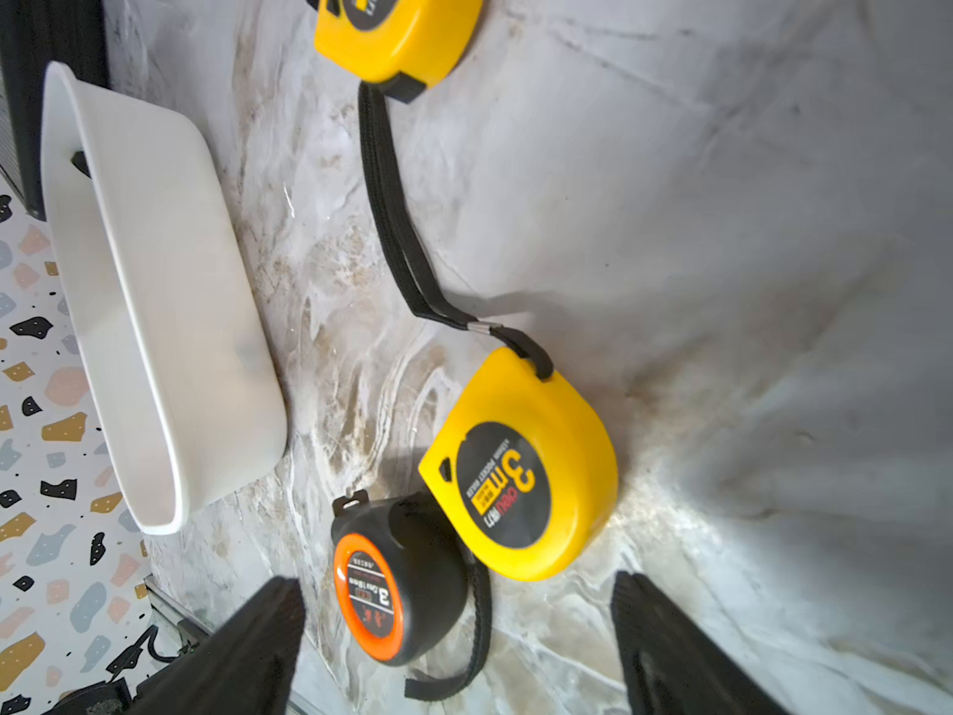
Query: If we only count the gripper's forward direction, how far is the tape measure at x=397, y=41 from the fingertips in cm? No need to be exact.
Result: 8 cm
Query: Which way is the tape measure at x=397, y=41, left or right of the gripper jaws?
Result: left
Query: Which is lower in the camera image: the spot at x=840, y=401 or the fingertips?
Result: the fingertips
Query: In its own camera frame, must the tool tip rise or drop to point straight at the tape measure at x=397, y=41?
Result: up
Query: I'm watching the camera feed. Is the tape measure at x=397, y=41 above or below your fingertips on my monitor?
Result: above
